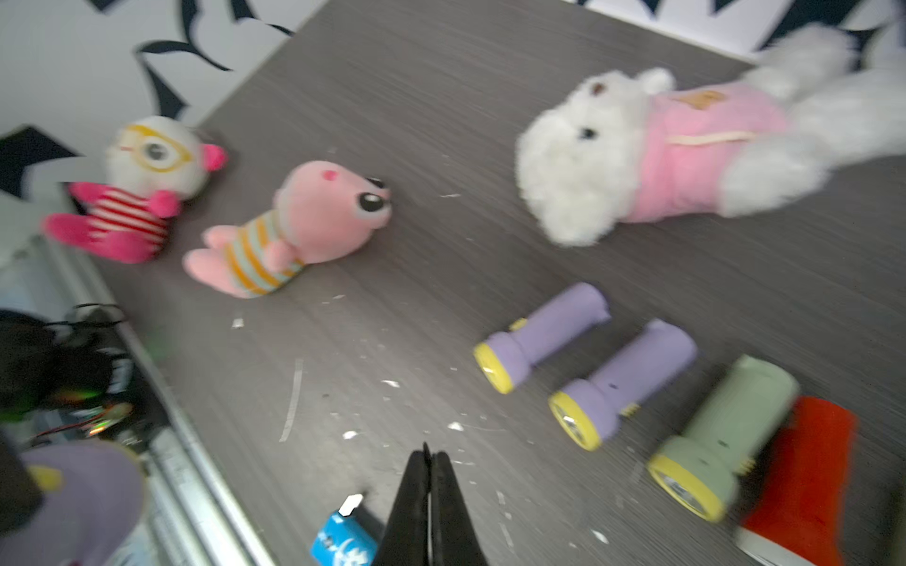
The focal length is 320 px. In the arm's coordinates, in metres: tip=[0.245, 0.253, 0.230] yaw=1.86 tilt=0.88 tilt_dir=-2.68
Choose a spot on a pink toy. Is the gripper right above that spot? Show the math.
Pink toy: at (314, 220)
Spot straight below the gripper: (486, 442)
Gap right in the image ≈ -0.150 m
Gap up in the image ≈ 0.181 m
Image right, in the arm's axes = (cos(yaw), sin(yaw)) = (cos(1.86), sin(1.86)) = (-0.285, 0.958)
Image up, in the arm's axes = (-sin(yaw), cos(yaw)) = (-0.958, -0.285)
Move = gap right * image right + gap up * image up = -0.150 * (-0.285, 0.958) + 0.181 * (-0.958, -0.285) = (-0.131, -0.195) m
Target = tip + move = (0.245, 0.253) + (-0.131, -0.195) = (0.114, 0.058) m
Length of the move = sqrt((-0.131)^2 + (-0.195)^2) = 0.235 m
Lined up (within 0.02 m)? 0.235 >= 0.02, so no
